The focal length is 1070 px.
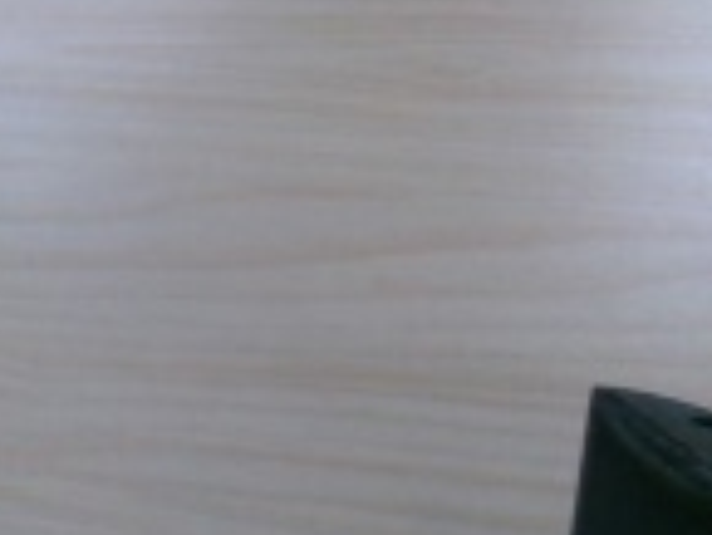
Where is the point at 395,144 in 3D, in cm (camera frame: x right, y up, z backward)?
(0.8, 2.8, -26.0)

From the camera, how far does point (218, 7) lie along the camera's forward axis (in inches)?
12.03

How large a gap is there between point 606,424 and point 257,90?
194 millimetres

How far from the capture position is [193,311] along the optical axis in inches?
8.74

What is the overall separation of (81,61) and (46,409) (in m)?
0.121

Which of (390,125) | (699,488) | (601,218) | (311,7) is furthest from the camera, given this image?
(311,7)

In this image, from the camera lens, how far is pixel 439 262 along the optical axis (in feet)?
0.759

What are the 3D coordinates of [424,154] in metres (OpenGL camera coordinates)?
(0.014, 0.025, -0.257)

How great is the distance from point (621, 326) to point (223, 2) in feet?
0.494

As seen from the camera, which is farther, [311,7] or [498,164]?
[311,7]

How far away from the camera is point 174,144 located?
0.262 meters

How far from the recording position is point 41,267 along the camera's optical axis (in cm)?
23.2

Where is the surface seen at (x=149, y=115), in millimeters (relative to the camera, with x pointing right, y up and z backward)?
(-52, 38, -271)

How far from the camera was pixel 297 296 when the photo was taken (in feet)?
0.738

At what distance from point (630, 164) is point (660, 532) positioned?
17.2 centimetres

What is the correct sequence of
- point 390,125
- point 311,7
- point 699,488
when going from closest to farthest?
point 699,488
point 390,125
point 311,7

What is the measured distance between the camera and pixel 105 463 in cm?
19.4

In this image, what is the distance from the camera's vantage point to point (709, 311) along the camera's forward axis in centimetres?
22.1

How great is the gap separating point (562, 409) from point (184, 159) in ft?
0.355

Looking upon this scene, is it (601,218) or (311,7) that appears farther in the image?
(311,7)

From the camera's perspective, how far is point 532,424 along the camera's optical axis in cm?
20.2

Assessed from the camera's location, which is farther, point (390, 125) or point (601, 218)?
point (390, 125)

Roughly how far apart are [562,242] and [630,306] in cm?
2.1
